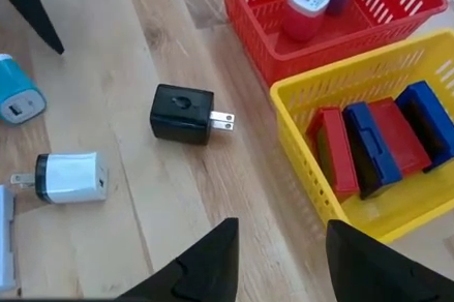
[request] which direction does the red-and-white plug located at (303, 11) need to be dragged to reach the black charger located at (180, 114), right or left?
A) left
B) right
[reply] A
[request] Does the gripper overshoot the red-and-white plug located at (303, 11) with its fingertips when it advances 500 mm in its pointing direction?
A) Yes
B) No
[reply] A
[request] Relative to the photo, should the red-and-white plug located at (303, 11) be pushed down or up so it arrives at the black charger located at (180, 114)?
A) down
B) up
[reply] A
